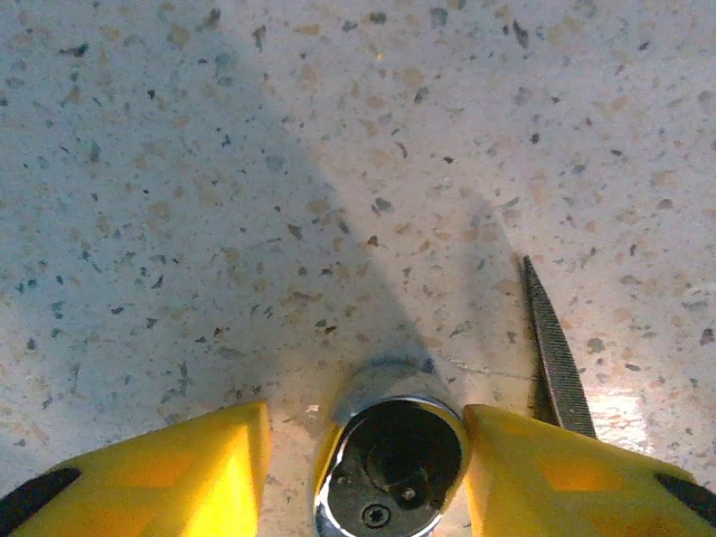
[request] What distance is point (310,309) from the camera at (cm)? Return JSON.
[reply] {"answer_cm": 8.6}
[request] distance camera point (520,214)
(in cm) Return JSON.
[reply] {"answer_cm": 8.0}
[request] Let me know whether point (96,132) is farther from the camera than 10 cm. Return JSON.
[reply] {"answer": false}
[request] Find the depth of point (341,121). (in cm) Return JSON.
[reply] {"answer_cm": 7.6}
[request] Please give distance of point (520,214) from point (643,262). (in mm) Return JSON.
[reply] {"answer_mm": 26}
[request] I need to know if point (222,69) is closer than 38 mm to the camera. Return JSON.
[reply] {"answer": false}
